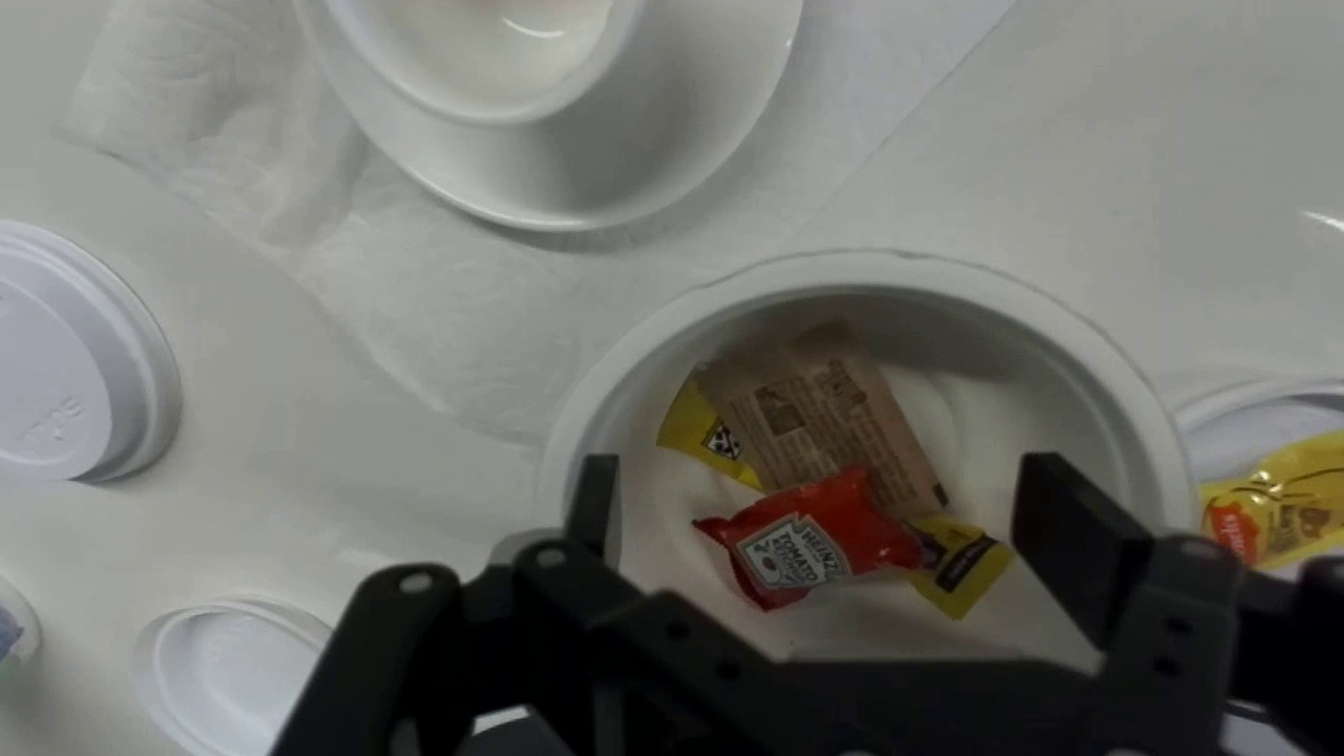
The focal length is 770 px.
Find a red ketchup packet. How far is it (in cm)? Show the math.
Pixel: (810, 537)
Edge pixels: (791, 489), (823, 582)
Span in pixels = sqrt((823 - 791)^2 + (582 - 489)^2) = 98 px
Real span: about 2.9 cm
Depth = focal length * real span / span in pixels = 770 * 2.9 / 98 = 22.8 cm
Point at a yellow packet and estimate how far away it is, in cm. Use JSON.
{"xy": [1272, 510], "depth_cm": 21.0}
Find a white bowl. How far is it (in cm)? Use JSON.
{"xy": [1014, 384], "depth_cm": 20.5}
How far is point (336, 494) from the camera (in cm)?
26.9
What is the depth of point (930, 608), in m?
0.239
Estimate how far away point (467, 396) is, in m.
0.235
